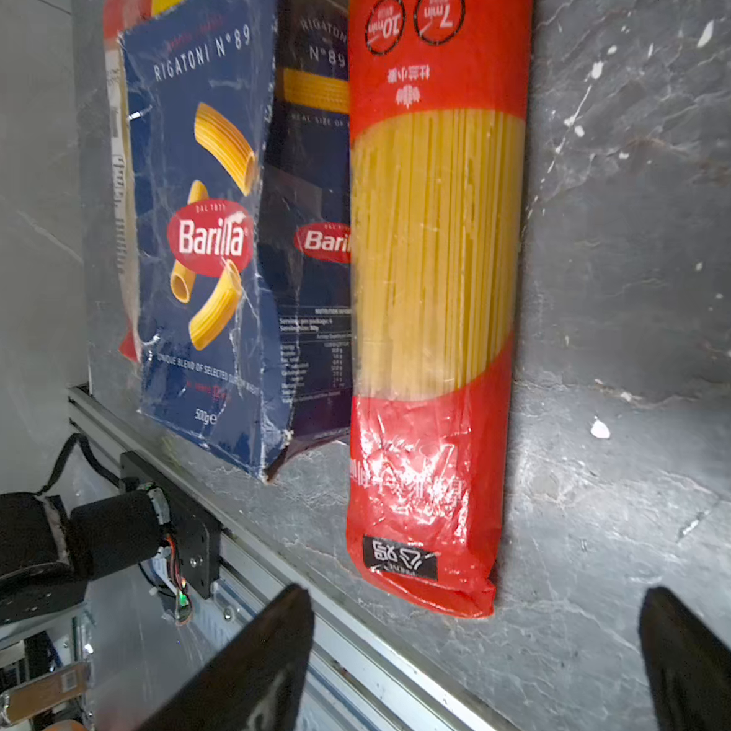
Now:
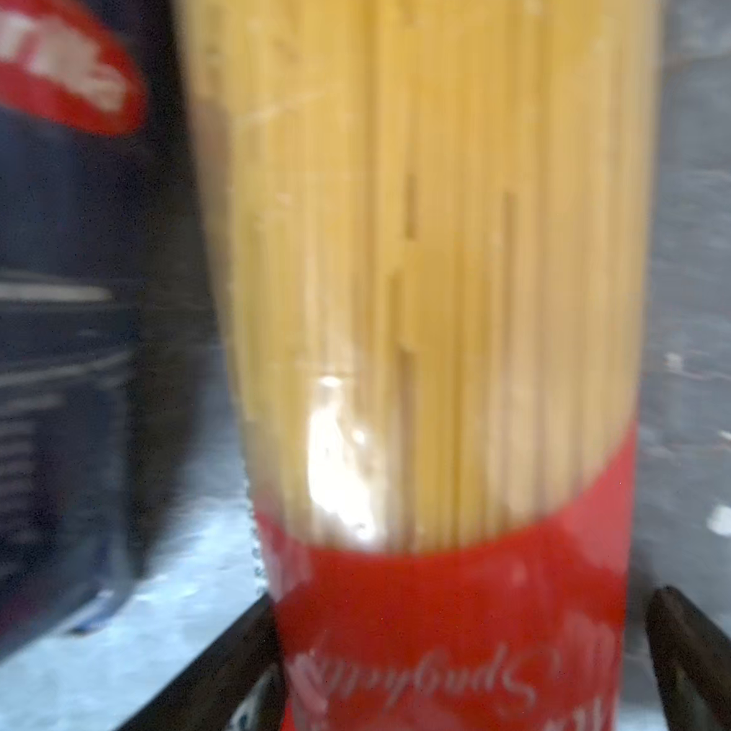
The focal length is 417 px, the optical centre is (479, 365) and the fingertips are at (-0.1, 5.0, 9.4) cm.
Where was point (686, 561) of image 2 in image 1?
[580, 449]
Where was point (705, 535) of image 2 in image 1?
[589, 436]
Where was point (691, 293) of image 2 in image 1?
[573, 304]
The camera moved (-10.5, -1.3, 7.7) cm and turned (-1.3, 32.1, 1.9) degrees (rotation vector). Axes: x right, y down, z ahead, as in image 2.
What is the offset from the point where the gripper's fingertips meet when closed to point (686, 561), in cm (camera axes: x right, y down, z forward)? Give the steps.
In image 1: (580, 449)
Lens distortion: small
Corrected for the turn = (580, 449) rotated by (1.3, -32.1, -1.9) degrees = (342, 441)
Shift in x = 342 − 686 = -344 px
Pixels from centre = 342 − 479 = -137 px
Depth = (focal length × move right − pixels from centre × move ahead) / shift = (417 × (-10.5) − (-137) × 7.7) / (-344) = (-4378.5 − (-1054.9)) / (-344) = -3323.6 / (-344) = 9.7 cm
Right of the camera ≈ 4.9 cm
Down from the camera ≈ 4.3 cm
From the fingertips = (right, down, depth) − fingertips = (4.9, 4.3, 9.7) − (-0.1, 5.0, 9.4) = (5.0, -0.7, 0.3) cm
Between the fingers? maybe
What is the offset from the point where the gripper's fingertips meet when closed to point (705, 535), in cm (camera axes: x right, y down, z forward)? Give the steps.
In image 1: (589, 436)
Lens distortion: small
Corrected for the turn = (589, 436) rotated by (1.3, -32.1, -1.9) degrees = (351, 427)
Shift in x = 351 − 705 = -354 px
Pixels from centre = 351 − 479 = -128 px
Depth = (focal length × move right − pixels from centre × move ahead) / shift = (417 × (-10.5) − (-128) × 7.7) / (-354) = (-4378.5 − (-985.6)) / (-354) = -3392.9 / (-354) = 9.6 cm
Right of the camera ≈ 5.2 cm
Down from the camera ≈ 3.7 cm
From the fingertips = (right, down, depth) − fingertips = (5.2, 3.7, 9.6) − (-0.1, 5.0, 9.4) = (5.3, -1.3, 0.2) cm
Between the fingers? no
